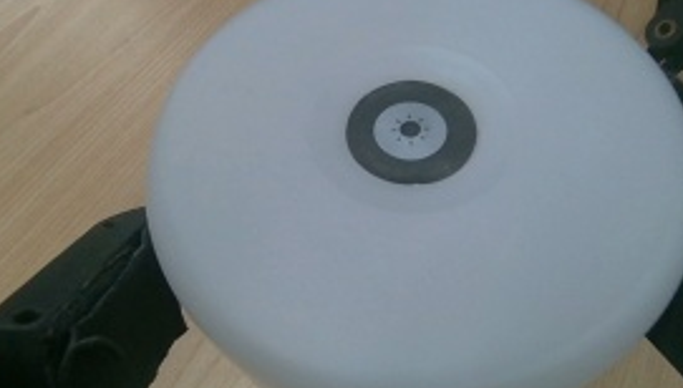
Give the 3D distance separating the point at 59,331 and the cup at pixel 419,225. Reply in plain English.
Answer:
As the crow flies, the point at 59,331 to the cup at pixel 419,225 is 0.045 m.
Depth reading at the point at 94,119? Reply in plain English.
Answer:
In this image, the depth of the point at 94,119 is roughly 0.247 m.
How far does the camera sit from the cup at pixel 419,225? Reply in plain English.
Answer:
The cup at pixel 419,225 appears at a camera distance of 0.066 m.
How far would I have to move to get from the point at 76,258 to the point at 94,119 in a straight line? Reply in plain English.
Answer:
The straight-line distance between the point at 76,258 and the point at 94,119 is 0.190 m.
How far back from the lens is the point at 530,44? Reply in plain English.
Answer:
The distance between the camera and the point at 530,44 comes out to 0.078 m.
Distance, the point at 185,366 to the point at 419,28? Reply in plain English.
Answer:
Measured point to point, the point at 185,366 and the point at 419,28 are 0.150 m apart.
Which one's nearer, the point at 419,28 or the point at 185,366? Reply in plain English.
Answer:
Looking at the point at 419,28 and the point at 185,366, the camera sits closer to the point at 419,28.
